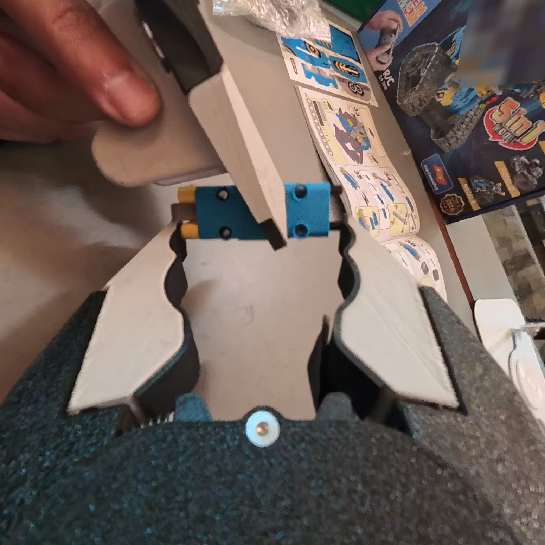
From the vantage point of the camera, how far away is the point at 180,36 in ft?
0.243

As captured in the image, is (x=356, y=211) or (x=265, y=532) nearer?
(x=265, y=532)

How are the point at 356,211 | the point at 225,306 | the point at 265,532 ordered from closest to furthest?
1. the point at 265,532
2. the point at 225,306
3. the point at 356,211

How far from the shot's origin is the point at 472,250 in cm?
44.3

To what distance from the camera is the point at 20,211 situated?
0.446ft

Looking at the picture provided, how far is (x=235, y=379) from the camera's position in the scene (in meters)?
0.182

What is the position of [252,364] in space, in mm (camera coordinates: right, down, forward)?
(-13, 59, 191)

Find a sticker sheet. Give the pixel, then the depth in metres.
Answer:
[326, 63], 0.336 metres

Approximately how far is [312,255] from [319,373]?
9.3 cm

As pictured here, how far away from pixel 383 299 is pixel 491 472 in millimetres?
43

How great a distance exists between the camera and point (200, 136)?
9.5cm

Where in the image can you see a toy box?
(494, 75)

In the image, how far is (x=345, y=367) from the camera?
73mm

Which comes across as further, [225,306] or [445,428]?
[225,306]

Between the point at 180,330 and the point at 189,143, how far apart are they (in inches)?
2.55

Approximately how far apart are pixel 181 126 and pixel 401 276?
9.1cm

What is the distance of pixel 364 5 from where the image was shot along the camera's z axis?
398mm

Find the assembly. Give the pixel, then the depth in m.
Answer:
(306, 210), 0.116 m

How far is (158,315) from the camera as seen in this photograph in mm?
80

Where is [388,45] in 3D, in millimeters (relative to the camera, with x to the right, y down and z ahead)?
(163, -323, 378)
